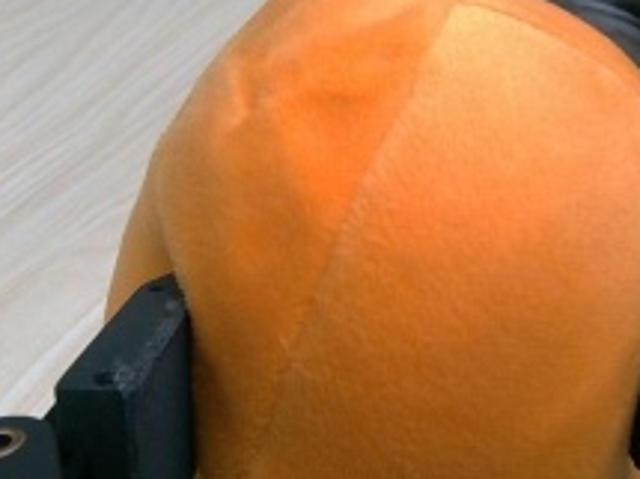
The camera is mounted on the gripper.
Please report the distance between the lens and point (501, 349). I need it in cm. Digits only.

7.4

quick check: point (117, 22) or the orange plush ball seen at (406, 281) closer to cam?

orange plush ball seen at (406, 281)

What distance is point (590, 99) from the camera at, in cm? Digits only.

8.0

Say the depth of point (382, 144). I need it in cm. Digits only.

7.6

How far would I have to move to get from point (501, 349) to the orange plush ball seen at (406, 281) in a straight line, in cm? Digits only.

1.4

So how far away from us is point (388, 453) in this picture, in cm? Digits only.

7.4

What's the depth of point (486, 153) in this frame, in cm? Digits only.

7.5

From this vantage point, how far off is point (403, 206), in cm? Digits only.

7.4

